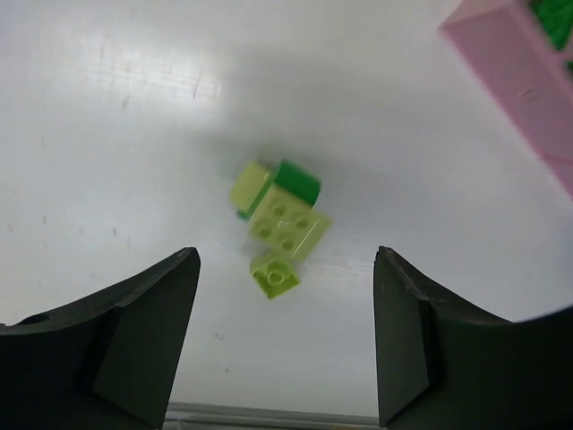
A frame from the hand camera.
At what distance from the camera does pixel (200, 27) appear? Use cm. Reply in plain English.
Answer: The z-distance from the camera to pixel (200, 27) is 23.7 cm.
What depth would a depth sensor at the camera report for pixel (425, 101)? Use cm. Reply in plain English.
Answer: In camera coordinates, pixel (425, 101) has a depth of 27.3 cm.
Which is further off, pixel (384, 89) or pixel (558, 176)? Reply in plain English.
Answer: Between pixel (558, 176) and pixel (384, 89), the one that lies farther from the camera is pixel (558, 176).
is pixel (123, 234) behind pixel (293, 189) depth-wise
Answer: Yes.
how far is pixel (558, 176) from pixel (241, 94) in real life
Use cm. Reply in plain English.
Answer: The direct distance between pixel (241, 94) and pixel (558, 176) works out to 28.4 cm.
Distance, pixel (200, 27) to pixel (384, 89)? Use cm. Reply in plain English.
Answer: A string stretched from pixel (200, 27) to pixel (384, 89) would measure 14.0 cm.
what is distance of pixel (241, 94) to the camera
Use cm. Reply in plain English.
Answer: Measured from the camera, pixel (241, 94) is 25.5 cm away.
